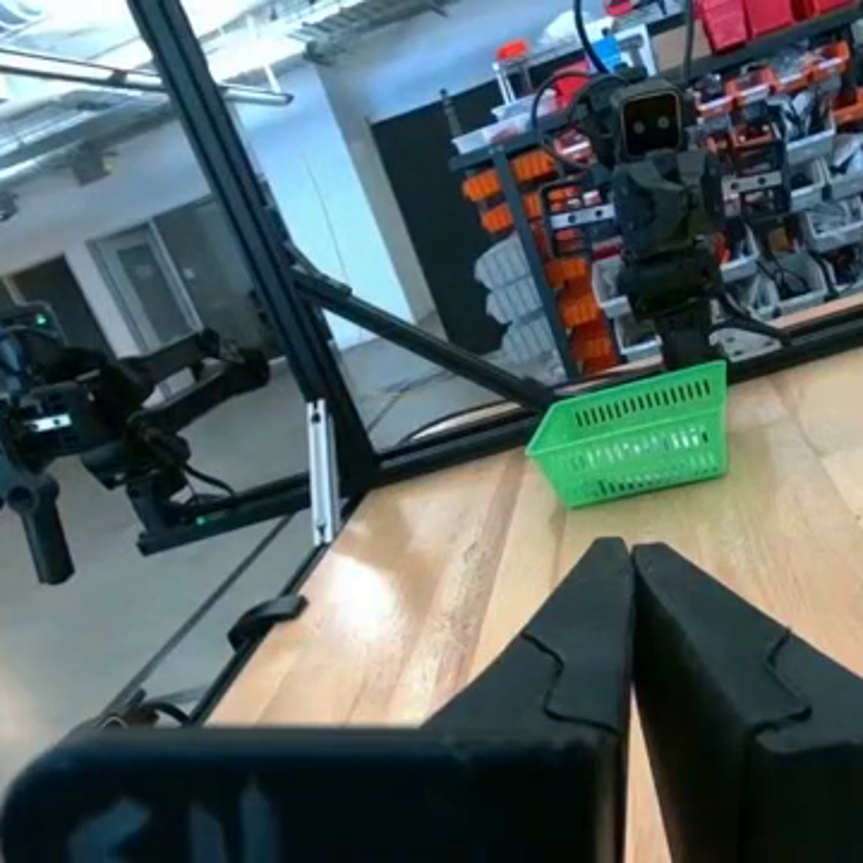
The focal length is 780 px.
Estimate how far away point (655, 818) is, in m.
0.299
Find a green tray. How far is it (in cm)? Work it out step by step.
Position in the image: (626, 442)
Opposite edges: (537, 463), (723, 417)
Apparent span = sqrt((723 - 537)^2 + (463 - 417)^2) = 192 px
Actual span: about 13.9 cm
Depth = focal length * actual span / apparent span = 780 * 13.9 / 192 = 56.5 cm
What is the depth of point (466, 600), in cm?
51.3
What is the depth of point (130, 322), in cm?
476.8
